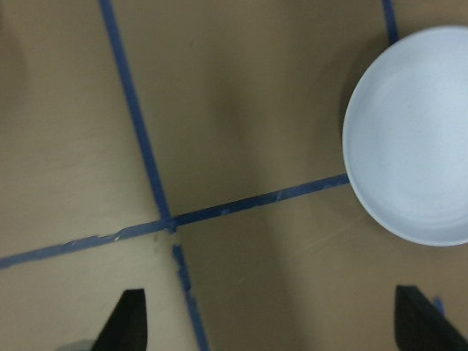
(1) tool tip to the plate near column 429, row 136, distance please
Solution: 11.7 inches
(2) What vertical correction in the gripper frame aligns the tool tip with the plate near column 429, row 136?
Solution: up 1.8 inches
